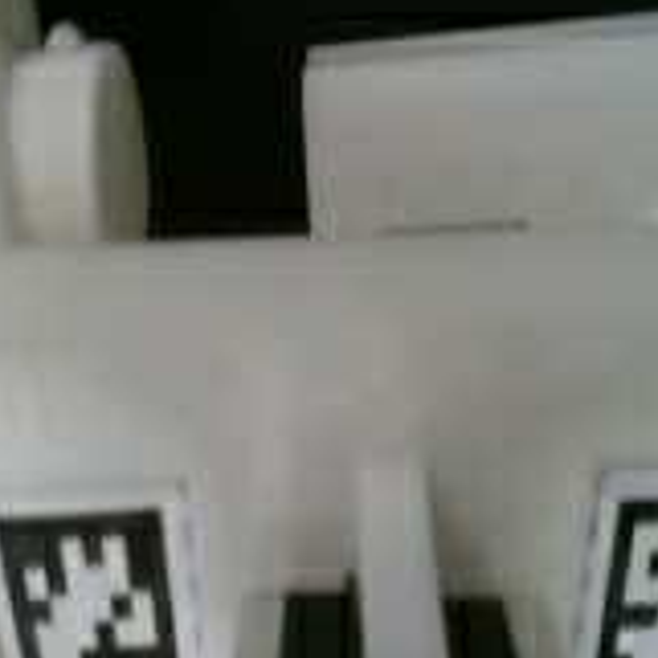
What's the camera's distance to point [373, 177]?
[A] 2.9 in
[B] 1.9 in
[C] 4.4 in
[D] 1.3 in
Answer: [C]
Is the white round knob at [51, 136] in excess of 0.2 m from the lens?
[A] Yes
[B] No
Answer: [B]
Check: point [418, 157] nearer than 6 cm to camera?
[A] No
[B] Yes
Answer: [A]
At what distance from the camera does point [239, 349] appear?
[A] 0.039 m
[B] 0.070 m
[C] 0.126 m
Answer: [B]
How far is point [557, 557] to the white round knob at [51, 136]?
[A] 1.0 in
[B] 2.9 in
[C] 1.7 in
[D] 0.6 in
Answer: [B]
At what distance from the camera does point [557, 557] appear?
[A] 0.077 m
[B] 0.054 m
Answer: [A]
